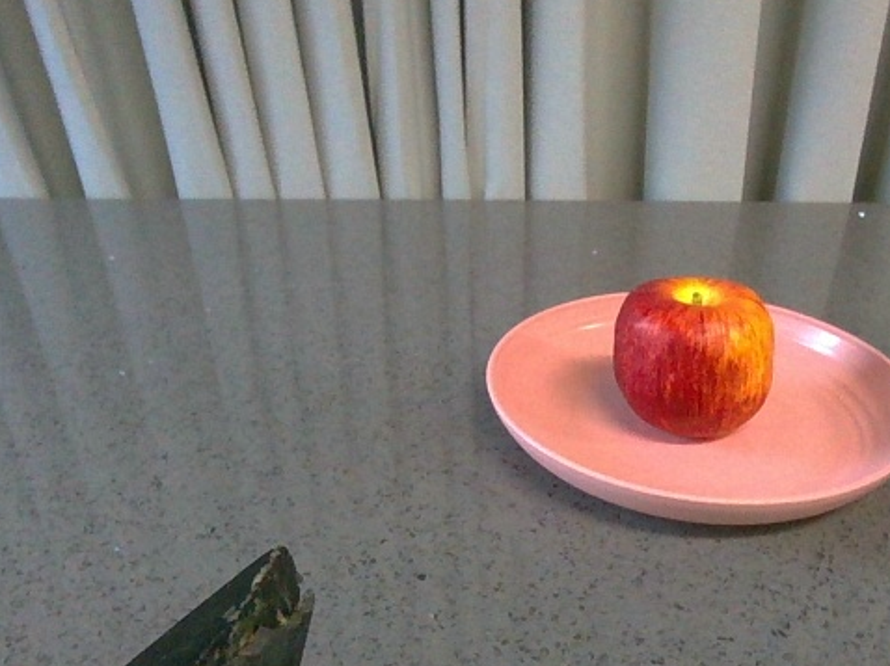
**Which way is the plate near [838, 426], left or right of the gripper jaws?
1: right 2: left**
1: right

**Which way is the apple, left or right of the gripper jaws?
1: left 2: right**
2: right

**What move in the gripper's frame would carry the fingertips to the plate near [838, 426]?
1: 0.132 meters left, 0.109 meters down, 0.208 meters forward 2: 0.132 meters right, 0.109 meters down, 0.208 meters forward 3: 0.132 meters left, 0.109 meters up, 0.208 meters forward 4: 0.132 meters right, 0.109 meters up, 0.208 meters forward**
2: 0.132 meters right, 0.109 meters down, 0.208 meters forward

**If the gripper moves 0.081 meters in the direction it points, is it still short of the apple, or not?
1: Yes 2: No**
1: Yes

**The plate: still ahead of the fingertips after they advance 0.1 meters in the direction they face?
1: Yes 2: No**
1: Yes

